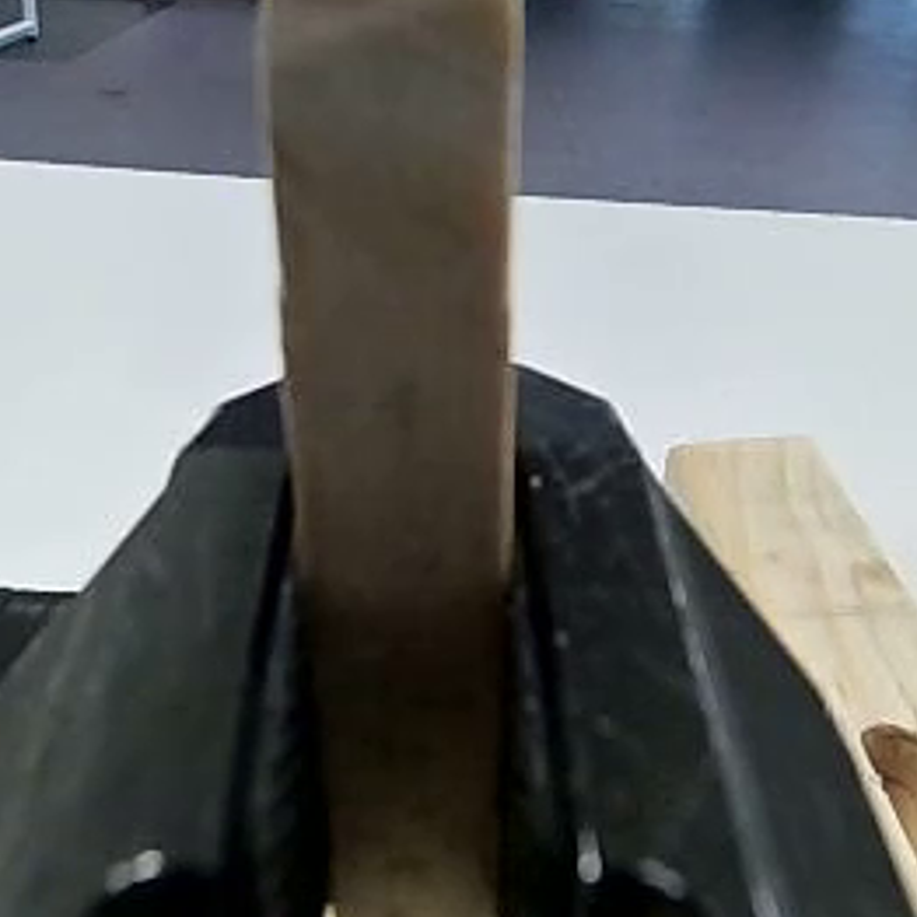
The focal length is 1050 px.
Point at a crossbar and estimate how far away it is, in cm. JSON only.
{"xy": [393, 327], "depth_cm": 6.0}
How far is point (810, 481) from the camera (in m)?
0.209
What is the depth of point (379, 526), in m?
0.063
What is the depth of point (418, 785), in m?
0.069
